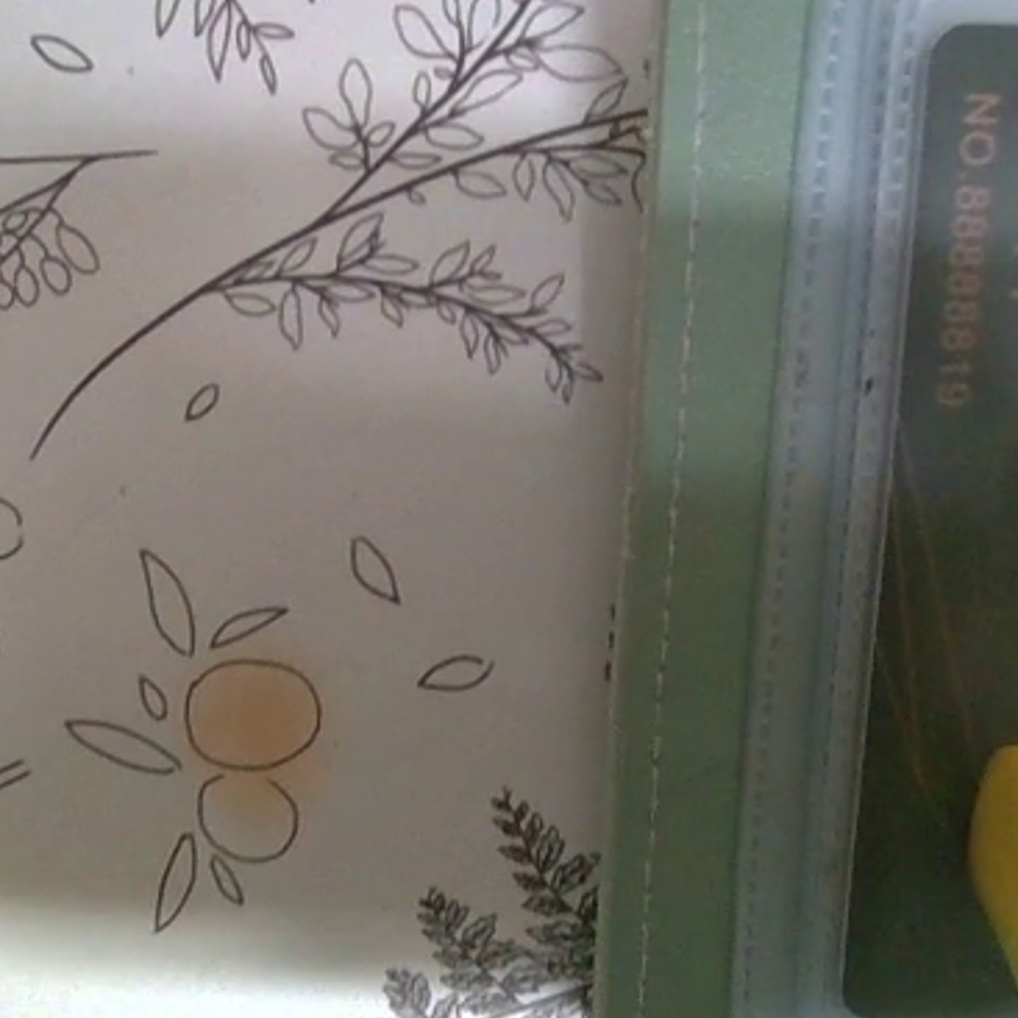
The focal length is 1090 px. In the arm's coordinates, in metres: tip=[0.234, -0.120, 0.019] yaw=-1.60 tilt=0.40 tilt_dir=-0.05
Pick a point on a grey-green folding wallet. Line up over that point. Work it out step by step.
Grey-green folding wallet: pixel (972, 465)
Where the gripper would land: (454, 765)
Gap right in the picture ≈ 0.042 m
Gap up in the picture ≈ 0.029 m
Picture right, in the arm's axes = (cos(yaw), sin(yaw)) = (cos(-1.60), sin(-1.60)) = (-0.029, -1.000)
Picture up, in the arm's axes = (-sin(yaw), cos(yaw)) = (1.000, -0.029)
Move = gap right × picture right + gap up × picture up = 0.042 × (-0.029, -1.000) + 0.029 × (1.000, -0.029) = (0.028, -0.043) m
Goal = tip + move = (0.234, -0.120) + (0.028, -0.043) = (0.262, -0.163) m
Distance to move = √(0.028² + (-0.043)²) = 0.051 m
Lined up already (within 0.02 m)? 0.051 ≥ 0.02, so no
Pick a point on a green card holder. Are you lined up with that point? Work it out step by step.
Green card holder: pixel (713, 986)
Where the gripper would land: (454, 765)
Gap right in the picture ≈ 0.023 m
Gap up in the picture ≈ -0.017 m
Picture right, in the arm's axes = (cos(yaw), sin(yaw)) = (cos(-1.60), sin(-1.60)) = (-0.029, -1.000)
Picture up, in the arm's axes = (-sin(yaw), cos(yaw)) = (1.000, -0.029)
Move = gap right × picture right + gap up × picture up = 0.023 × (-0.029, -1.000) + (-0.017) × (1.000, -0.029) = (-0.018, -0.023) m
Goal = tip + move = (0.234, -0.120) + (-0.018, -0.023) = (0.216, -0.143) m
Distance to move = √((-0.018)² + (-0.023)²) = 0.029 m
Lined up (within 0.02 m)? 0.029 ≥ 0.02, so no
